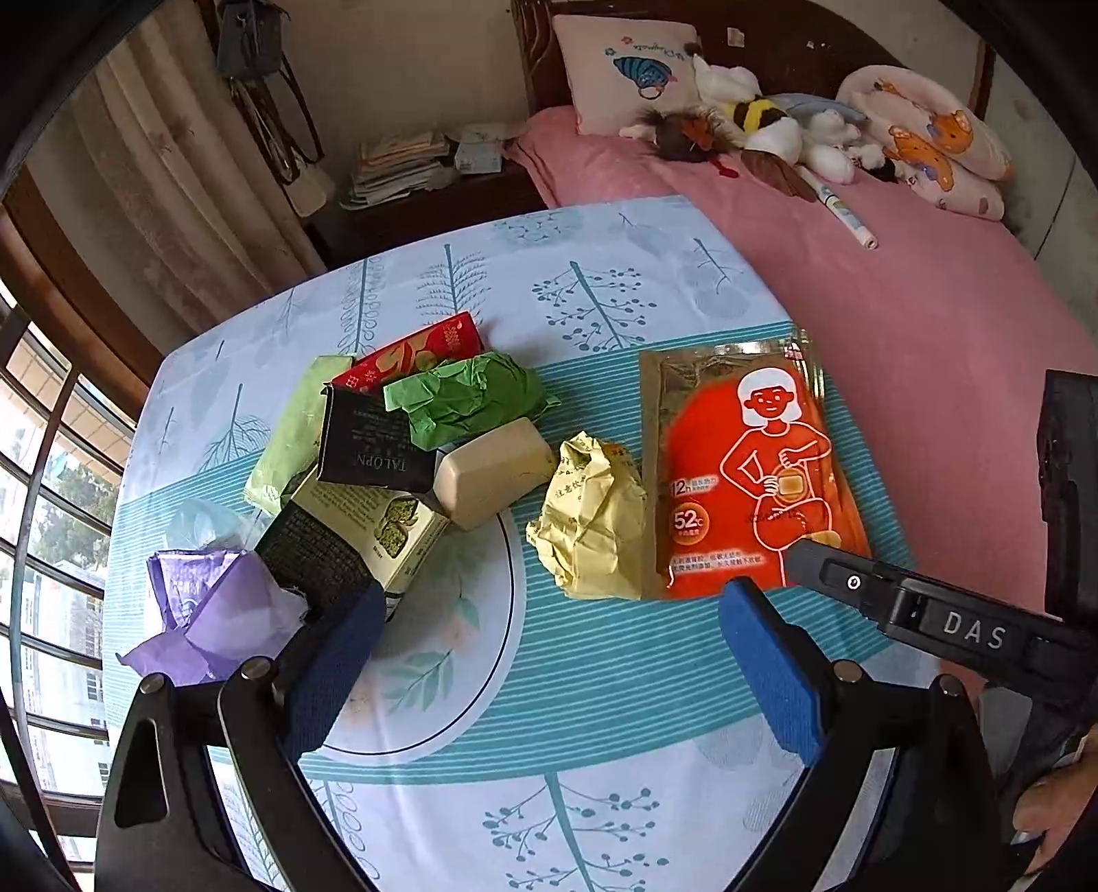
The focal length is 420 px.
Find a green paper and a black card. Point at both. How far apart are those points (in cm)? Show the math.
Green paper: pixel (463, 398), depth ≈ 19.1 cm
Black card: pixel (368, 447), depth ≈ 18.3 cm
Offset in the image plane ≈ 5.0 cm
Depth offset = 19.1 - 18.3 = 0.8 cm
Straight-line distance = √(offset in the image plane² + depth offset²) = √(5.0² + 0.8²) = 5.1 cm
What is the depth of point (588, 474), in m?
0.176
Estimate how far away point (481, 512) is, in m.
0.207
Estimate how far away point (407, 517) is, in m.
0.190
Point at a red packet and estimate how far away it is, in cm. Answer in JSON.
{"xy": [451, 339], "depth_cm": 22.4}
